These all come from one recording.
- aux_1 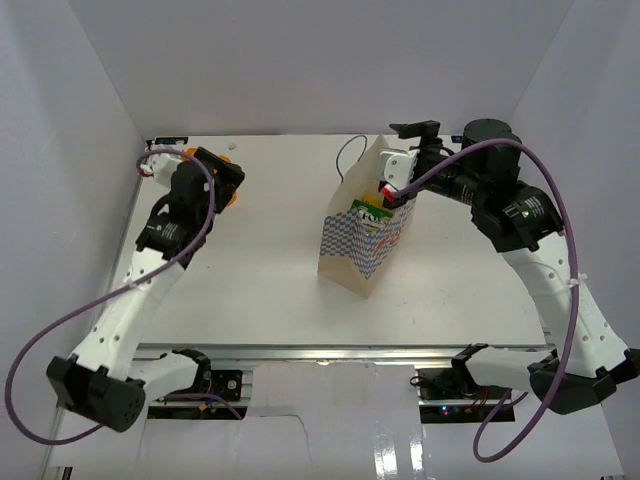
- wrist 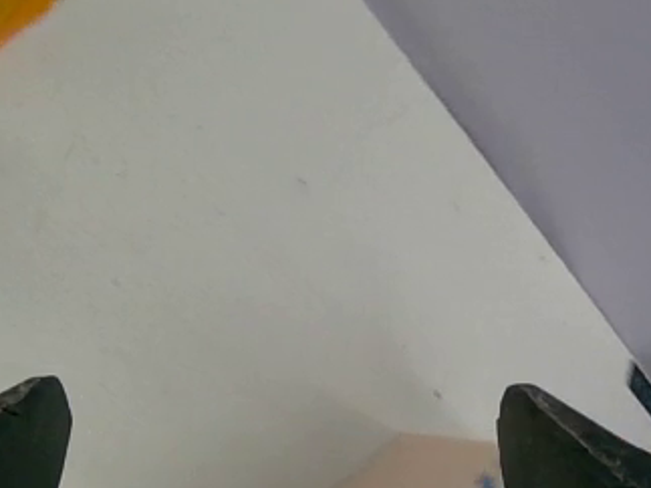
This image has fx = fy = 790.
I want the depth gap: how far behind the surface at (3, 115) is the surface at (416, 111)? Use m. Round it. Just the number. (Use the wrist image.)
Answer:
0.24
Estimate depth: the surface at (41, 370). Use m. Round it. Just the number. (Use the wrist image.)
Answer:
0.41
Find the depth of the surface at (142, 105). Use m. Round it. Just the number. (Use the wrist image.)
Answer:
0.48
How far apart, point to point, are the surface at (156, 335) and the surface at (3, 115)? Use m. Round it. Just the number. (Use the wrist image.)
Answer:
0.15
